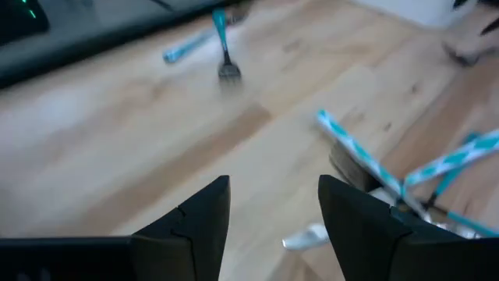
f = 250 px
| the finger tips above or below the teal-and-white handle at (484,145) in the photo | below |
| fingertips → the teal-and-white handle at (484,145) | 22 centimetres |
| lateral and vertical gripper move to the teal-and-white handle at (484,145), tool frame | 19 centimetres right and 2 centimetres down |
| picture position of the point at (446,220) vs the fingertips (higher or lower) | lower |
